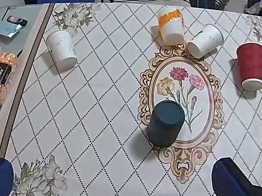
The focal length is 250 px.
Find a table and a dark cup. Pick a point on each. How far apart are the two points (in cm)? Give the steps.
Table: pixel (85, 119), depth ≈ 57.7 cm
Dark cup: pixel (165, 122), depth ≈ 45.1 cm
Gap across the image ≈ 16.1 cm
Depth gap = 57.7 - 45.1 = 12.6 cm
Distance = sqrt(gap across the image^2 + depth gap^2) = sqrt(16.1^2 + 12.6^2) = 20.4 cm
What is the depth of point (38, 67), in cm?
66.5
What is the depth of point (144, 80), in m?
0.627
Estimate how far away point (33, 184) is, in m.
0.497
